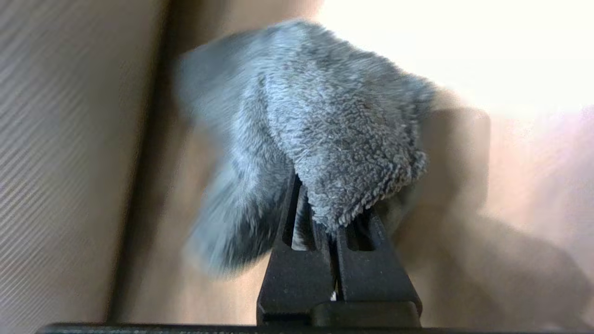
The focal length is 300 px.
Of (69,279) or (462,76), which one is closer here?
(462,76)

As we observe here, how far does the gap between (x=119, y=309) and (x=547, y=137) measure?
365mm

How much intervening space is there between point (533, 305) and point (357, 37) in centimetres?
12.1

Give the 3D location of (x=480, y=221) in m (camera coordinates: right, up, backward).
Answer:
(0.067, -0.019, -0.110)

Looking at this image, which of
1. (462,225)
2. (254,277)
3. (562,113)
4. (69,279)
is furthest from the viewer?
(69,279)

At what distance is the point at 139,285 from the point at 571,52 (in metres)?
0.321

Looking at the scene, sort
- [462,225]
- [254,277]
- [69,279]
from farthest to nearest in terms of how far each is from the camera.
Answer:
[69,279] → [254,277] → [462,225]

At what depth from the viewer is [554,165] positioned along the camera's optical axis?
3.71 inches

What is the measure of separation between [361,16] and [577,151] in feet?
0.285

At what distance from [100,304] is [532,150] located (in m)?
0.351

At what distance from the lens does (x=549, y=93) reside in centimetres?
9.1

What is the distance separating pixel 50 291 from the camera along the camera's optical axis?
22.7cm

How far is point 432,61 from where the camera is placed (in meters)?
0.107

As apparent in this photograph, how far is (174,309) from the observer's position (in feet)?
0.799

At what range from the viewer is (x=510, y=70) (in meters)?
0.095

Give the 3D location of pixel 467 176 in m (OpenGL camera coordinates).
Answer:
(0.062, -0.002, -0.109)

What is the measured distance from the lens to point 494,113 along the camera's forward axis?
0.100 meters

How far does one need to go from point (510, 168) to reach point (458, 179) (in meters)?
0.017

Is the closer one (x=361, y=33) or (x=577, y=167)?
(x=577, y=167)

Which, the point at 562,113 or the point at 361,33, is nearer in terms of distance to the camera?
the point at 562,113

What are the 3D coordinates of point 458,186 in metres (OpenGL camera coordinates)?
(0.060, -0.005, -0.111)

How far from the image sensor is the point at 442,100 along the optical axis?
0.107 m

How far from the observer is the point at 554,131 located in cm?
9.2
